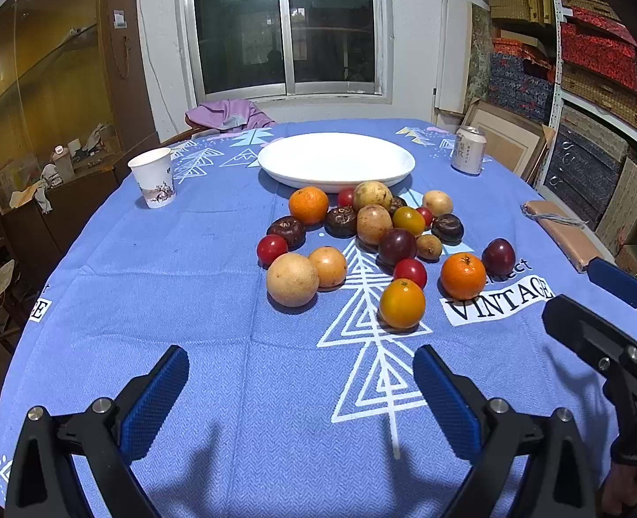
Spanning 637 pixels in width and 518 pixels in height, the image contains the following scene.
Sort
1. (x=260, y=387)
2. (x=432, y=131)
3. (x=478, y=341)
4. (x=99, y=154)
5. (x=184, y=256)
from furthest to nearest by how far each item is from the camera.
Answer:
(x=99, y=154) → (x=432, y=131) → (x=184, y=256) → (x=478, y=341) → (x=260, y=387)

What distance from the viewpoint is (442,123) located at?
146.8 cm

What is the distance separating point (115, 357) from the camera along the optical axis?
0.581 feet

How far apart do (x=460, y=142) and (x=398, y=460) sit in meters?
0.52

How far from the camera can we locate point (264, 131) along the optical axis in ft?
2.12

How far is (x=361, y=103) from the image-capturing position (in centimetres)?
139.6

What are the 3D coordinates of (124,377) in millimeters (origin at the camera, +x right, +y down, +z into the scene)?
(-157, 96, 165)

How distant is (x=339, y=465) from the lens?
0.428 feet

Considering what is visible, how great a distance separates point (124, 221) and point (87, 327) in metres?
0.21

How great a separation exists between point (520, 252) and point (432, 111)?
1.55m

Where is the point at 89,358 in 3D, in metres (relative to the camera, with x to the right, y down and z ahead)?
(-0.209, 0.089, 0.171)

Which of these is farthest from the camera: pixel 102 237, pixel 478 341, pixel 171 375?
pixel 102 237

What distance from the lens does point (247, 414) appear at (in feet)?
0.51

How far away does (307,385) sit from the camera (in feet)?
0.57

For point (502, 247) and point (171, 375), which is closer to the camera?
point (171, 375)

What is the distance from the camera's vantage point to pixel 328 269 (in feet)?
0.78

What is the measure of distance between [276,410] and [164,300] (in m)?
0.15

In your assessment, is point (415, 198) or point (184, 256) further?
point (415, 198)

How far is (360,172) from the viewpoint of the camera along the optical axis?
431 mm

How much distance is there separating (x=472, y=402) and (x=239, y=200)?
1.227 feet

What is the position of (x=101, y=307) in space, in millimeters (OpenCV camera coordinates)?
(-229, 49, 218)
